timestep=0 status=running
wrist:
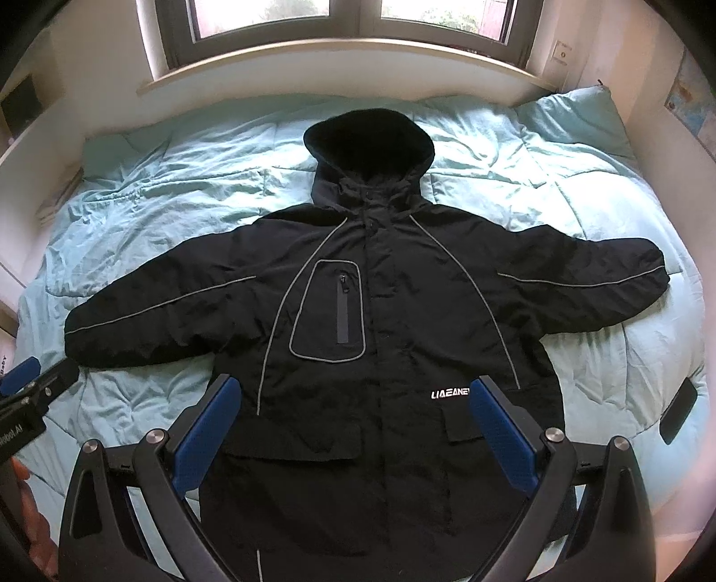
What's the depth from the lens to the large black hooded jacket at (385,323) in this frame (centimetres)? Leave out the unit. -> 40.8
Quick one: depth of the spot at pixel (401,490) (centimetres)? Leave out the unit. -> 28.4
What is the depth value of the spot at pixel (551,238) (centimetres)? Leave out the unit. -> 45.3
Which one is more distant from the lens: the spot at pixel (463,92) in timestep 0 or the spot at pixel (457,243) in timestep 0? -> spot at pixel (463,92) in timestep 0
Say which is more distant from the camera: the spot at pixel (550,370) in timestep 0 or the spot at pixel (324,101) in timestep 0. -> spot at pixel (324,101) in timestep 0
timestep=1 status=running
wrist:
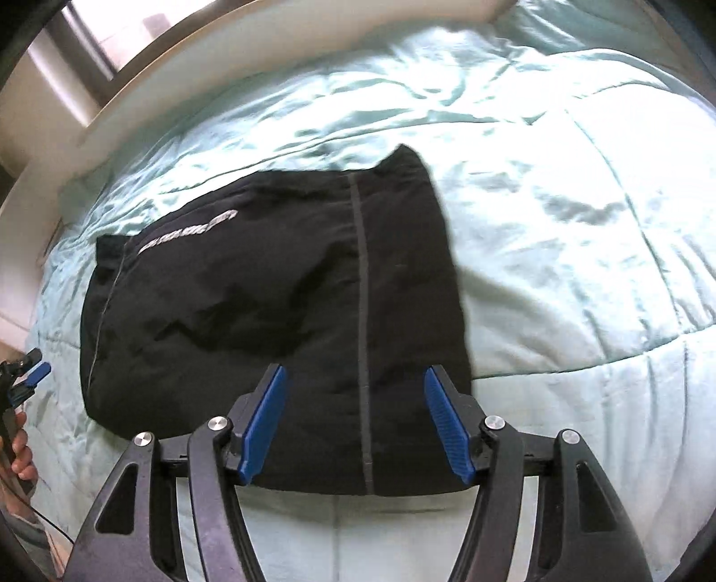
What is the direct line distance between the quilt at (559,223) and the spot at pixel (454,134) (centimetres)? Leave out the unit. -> 17.9
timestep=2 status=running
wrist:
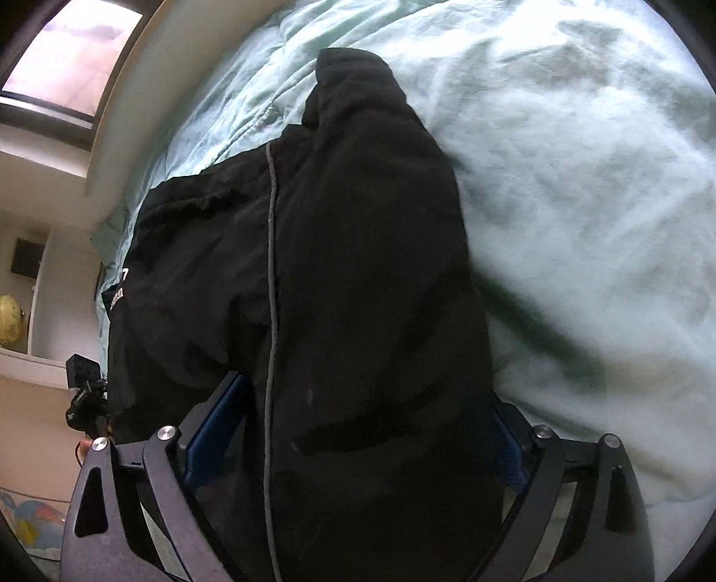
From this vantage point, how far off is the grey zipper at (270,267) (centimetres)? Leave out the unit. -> 11.0
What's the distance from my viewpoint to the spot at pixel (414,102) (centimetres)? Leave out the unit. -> 11.7
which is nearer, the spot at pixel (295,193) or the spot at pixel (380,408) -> spot at pixel (380,408)
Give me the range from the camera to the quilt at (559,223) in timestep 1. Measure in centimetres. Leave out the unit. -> 23.3
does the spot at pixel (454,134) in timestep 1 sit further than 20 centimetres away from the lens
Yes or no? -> yes
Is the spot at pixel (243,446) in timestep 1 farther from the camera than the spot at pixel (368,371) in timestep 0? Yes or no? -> no
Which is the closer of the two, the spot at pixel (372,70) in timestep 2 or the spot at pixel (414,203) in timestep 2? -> spot at pixel (414,203) in timestep 2
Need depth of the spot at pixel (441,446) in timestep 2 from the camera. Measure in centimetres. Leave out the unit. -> 7.5
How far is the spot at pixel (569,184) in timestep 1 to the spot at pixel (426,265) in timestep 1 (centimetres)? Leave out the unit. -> 21.6
